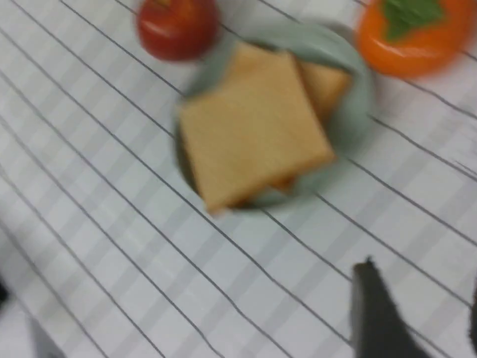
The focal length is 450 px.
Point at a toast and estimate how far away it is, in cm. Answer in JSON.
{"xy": [253, 133], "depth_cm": 38.8}
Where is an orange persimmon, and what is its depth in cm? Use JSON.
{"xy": [414, 34], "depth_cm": 32.3}
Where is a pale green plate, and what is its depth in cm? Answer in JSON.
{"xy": [319, 46], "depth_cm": 40.5}
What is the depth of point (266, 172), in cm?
37.4
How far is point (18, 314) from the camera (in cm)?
49.0
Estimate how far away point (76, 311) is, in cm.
47.1
